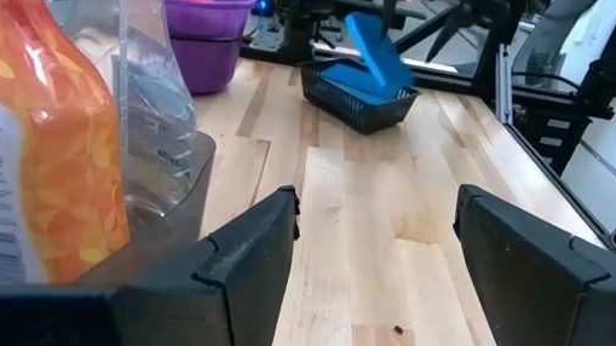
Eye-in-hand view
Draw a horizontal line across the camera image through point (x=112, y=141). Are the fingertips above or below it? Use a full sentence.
The fingertips appear below point (x=112, y=141) in the camera image.
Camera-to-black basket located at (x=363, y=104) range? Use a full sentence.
The black basket located at (x=363, y=104) appears at a camera distance of 505 millimetres.
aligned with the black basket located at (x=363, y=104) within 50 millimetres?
No
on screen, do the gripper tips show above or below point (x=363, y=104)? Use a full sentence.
In the shot, the gripper tips are below point (x=363, y=104).
